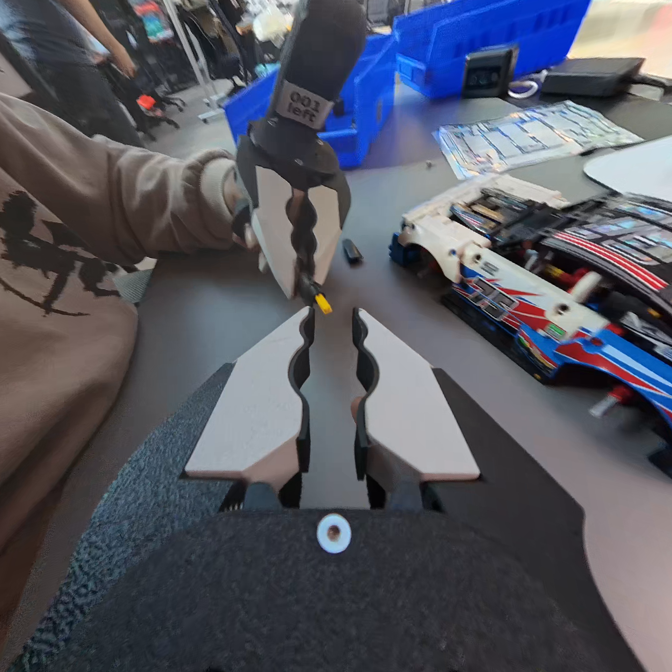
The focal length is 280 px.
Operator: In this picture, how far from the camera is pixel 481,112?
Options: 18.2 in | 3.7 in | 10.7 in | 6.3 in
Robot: 18.2 in
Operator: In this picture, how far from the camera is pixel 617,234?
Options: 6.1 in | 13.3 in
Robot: 6.1 in
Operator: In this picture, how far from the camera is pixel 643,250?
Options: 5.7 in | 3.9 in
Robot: 5.7 in
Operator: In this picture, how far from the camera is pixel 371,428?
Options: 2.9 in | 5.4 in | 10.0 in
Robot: 2.9 in
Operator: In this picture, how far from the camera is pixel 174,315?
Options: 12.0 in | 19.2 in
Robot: 12.0 in
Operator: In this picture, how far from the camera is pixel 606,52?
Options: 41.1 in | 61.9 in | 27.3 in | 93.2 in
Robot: 93.2 in
